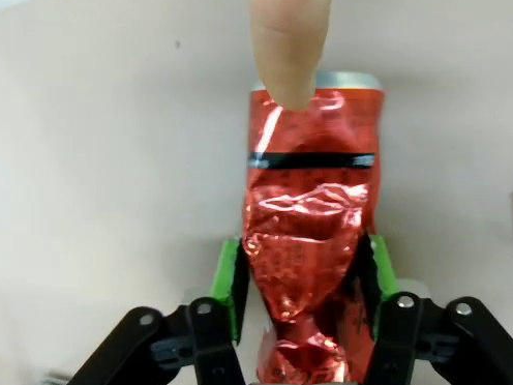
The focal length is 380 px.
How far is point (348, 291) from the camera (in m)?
0.138
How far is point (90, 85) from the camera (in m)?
0.182
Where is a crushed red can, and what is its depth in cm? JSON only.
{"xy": [312, 163], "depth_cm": 13.2}
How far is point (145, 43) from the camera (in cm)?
17.6
